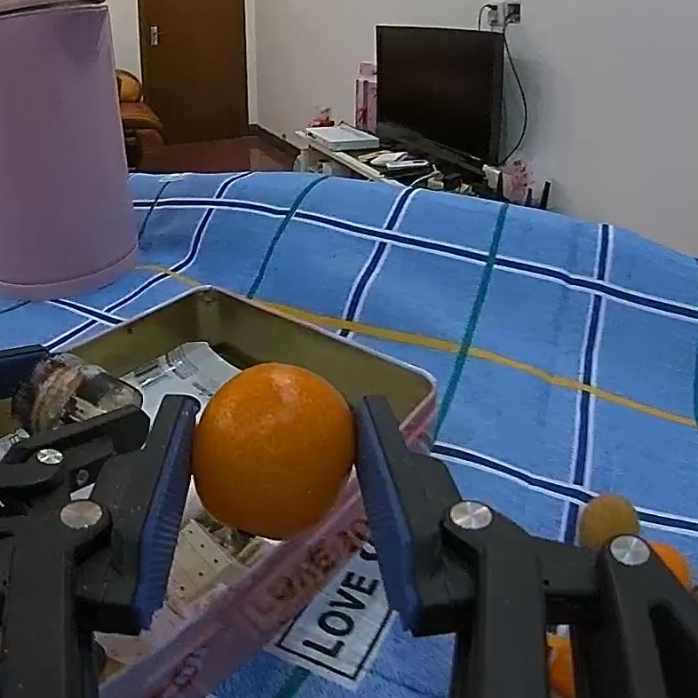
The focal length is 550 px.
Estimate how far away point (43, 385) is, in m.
0.183
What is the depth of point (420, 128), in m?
1.997
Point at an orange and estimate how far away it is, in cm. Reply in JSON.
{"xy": [271, 462], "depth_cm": 10.4}
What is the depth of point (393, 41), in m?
2.023
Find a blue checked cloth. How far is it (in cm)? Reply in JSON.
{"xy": [606, 341], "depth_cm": 28.8}
